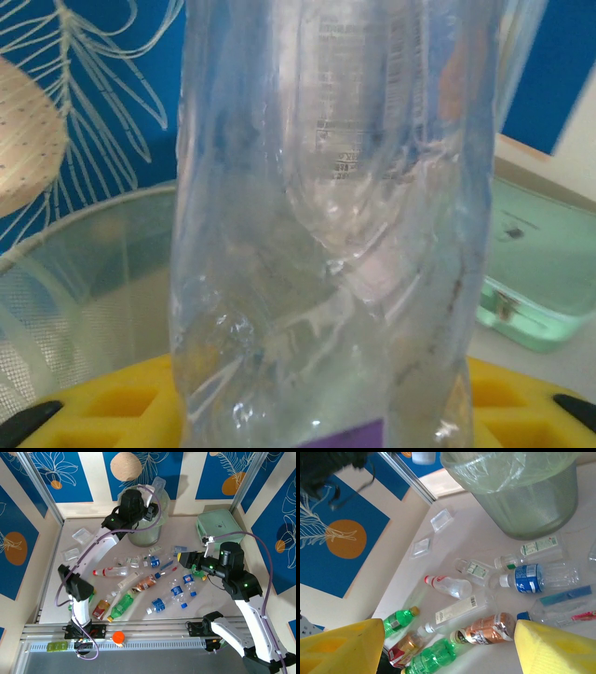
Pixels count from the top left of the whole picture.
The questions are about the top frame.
What distance separates pixel (105, 304) from the camera (inches)? A rough figure will do. Answer in a sentence.

I'd estimate 14 inches.

Distance from pixel (523, 281) to pixel (129, 182) (inches)? A rough figure will do. Tell me briefly.

Somewhere around 19 inches.

Find the depth of pixel (565, 332). Give it in inches. A rough figure will do. Tell me briefly.

Approximately 18 inches.

How far does the camera sit from pixel (57, 122) (inches)? A rough figure will do. Tell me briefly.

Roughly 12 inches from the viewpoint.

closer one? pixel (7, 95) / pixel (523, 281)
Answer in a sentence.

Pixel (7, 95) is in front.

Tell me the distance from the camera to pixel (548, 224). Give it in inches. A rough figure will do. Tell me briefly.

Close to 21 inches.

If I'm looking through this camera, how far away is pixel (129, 182) (inches)? A rough figure will do. Tell me briefly.

About 15 inches.

